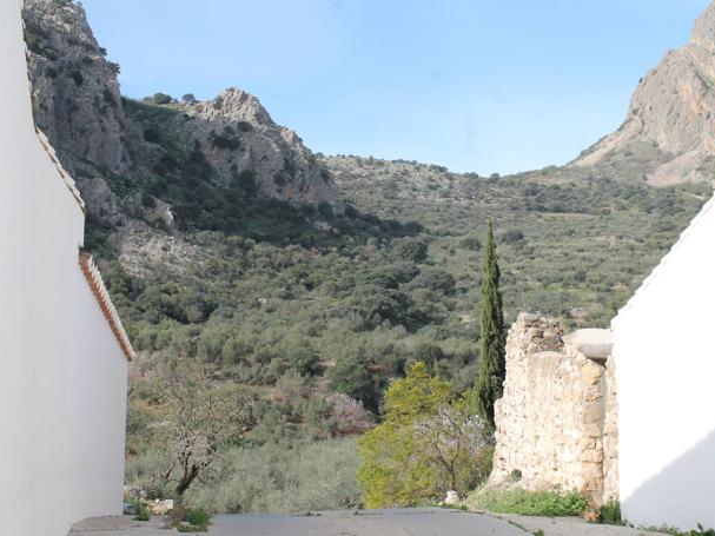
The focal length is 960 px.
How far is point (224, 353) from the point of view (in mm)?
45903

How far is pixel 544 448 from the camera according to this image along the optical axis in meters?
17.8

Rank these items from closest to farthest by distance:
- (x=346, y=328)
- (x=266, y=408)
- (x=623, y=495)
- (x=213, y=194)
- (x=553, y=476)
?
(x=623, y=495) < (x=553, y=476) < (x=266, y=408) < (x=346, y=328) < (x=213, y=194)

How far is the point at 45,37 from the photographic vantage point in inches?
2336

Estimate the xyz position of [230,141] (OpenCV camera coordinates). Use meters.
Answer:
(-9.22, -9.14, 69.67)

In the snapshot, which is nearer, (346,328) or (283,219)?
(346,328)

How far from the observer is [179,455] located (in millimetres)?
25286

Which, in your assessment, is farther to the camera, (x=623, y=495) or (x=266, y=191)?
(x=266, y=191)

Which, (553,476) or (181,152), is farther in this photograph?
(181,152)

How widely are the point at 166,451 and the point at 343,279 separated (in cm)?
3285

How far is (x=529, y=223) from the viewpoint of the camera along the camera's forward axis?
7357cm

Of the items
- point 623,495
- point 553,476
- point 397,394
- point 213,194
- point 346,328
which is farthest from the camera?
point 213,194

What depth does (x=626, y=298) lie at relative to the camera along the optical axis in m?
47.7

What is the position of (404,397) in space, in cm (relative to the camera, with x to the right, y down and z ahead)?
(143, 394, 2920)

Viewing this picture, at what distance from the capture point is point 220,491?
30.2m

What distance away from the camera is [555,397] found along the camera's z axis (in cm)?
1695

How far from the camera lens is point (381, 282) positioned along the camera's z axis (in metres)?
60.5

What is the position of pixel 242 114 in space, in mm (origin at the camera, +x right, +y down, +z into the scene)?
(-8849, -11739, 73664)

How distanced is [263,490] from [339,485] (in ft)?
8.21

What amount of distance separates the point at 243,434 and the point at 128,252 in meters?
18.2

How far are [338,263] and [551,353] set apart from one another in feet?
151

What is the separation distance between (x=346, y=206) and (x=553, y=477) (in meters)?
57.2

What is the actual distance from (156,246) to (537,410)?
39662 mm
